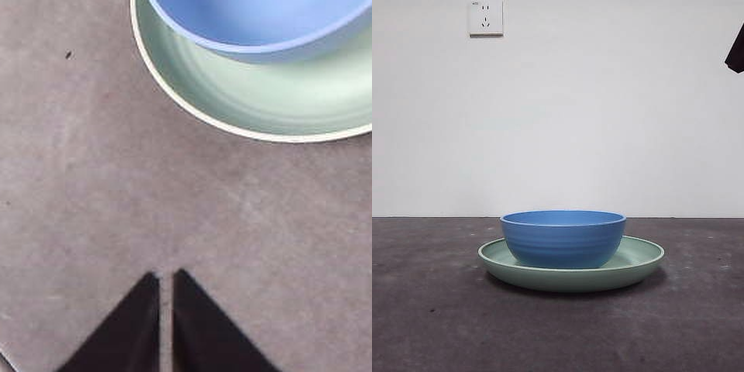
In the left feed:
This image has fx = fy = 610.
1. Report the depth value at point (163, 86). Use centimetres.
32.1
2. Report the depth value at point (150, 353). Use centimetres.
9.9
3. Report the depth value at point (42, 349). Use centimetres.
33.0
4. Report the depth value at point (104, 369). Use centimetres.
8.5
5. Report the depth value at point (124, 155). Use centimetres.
34.4
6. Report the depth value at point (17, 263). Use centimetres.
34.9
